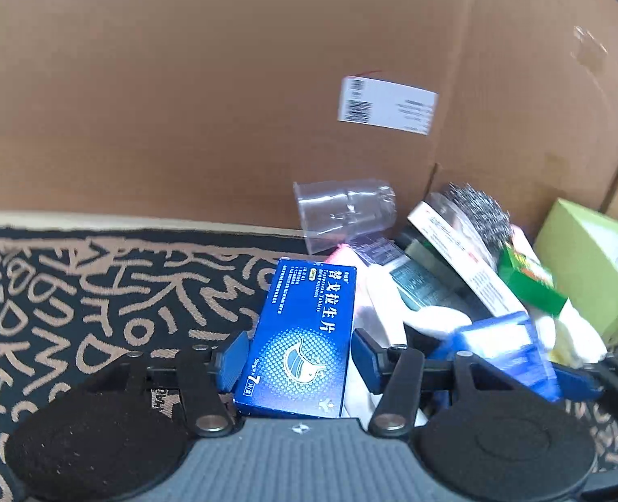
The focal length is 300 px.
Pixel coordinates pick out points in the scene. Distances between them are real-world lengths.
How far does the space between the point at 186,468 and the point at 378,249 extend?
0.219 m

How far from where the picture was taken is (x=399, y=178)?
261mm

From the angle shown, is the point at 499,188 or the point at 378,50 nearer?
the point at 378,50

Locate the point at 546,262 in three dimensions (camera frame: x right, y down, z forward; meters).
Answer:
(0.268, 0.011, 0.261)

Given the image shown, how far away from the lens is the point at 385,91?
21.1 centimetres

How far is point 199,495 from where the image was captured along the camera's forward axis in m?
0.036

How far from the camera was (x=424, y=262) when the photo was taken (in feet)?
0.758

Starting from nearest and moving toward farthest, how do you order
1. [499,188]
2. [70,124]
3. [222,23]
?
[222,23] → [70,124] → [499,188]

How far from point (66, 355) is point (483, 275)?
0.283 metres

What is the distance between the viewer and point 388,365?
0.101 m

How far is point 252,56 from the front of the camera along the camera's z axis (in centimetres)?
19.1

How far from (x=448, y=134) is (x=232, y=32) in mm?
198

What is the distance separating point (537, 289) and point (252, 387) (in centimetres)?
20.8

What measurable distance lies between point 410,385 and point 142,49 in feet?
0.907

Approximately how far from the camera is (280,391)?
4.59 inches

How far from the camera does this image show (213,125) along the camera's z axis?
0.734 ft

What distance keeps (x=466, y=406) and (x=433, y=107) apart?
234mm

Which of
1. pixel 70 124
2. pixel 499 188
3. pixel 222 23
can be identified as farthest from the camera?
pixel 499 188

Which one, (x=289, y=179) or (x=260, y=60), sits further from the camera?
(x=289, y=179)

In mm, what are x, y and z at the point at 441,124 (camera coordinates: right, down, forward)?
(116, -111, 228)

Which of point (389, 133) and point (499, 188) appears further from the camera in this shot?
point (499, 188)

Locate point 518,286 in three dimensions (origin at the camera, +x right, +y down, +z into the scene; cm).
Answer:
(15.7, 2.5, 18.4)

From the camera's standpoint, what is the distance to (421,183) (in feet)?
0.867
